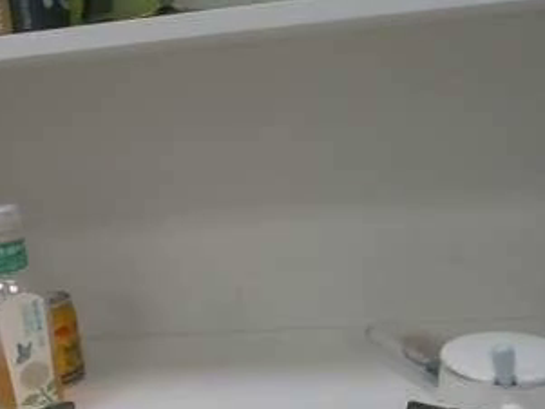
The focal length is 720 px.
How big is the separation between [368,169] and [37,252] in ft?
1.304

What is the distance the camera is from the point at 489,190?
787 millimetres

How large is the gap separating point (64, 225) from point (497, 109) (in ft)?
1.622

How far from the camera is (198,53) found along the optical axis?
2.538 ft

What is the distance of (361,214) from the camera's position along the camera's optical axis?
799mm

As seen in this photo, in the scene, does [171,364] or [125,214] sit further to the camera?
[125,214]

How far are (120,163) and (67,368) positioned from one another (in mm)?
238

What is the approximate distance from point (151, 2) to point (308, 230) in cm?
30.4

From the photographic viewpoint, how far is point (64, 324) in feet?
2.283

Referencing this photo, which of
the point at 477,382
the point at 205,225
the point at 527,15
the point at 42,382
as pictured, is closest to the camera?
the point at 477,382

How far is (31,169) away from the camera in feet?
2.658

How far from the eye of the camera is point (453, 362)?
48.6cm

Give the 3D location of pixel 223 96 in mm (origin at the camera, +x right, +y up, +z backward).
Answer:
(-55, 116, -782)

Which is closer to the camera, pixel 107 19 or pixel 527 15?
pixel 107 19

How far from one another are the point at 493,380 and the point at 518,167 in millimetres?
374

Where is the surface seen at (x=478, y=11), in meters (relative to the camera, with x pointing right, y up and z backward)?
(0.171, 0.160, -0.624)

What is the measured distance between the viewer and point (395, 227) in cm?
80.0

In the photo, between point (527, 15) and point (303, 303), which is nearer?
point (527, 15)

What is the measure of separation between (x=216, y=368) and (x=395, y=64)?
36.8 cm

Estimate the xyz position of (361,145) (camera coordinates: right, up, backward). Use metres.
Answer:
(0.093, 0.062, -0.785)

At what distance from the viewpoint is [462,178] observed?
78.6 centimetres

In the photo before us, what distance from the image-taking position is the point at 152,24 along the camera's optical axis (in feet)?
1.774

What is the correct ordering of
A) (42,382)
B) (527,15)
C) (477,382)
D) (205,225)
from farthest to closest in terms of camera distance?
(205,225) > (527,15) > (42,382) > (477,382)
